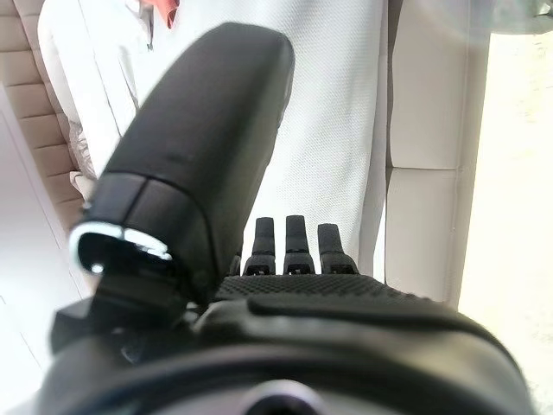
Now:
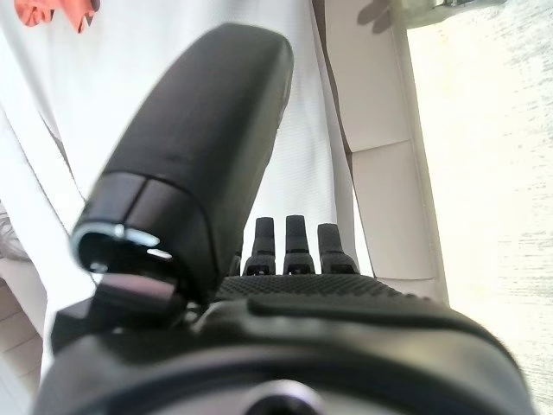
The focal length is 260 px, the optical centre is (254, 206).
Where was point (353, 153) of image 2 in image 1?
[394, 168]
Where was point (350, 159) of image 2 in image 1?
[389, 173]
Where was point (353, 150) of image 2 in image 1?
[395, 165]
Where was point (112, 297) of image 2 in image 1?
on the gripper
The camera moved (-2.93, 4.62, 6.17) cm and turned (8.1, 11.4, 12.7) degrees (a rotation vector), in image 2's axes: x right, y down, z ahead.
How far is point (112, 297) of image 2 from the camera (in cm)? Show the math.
In image 1: it moves with the camera, so can't triangulate
Depth by eye ≈ 5.0 cm
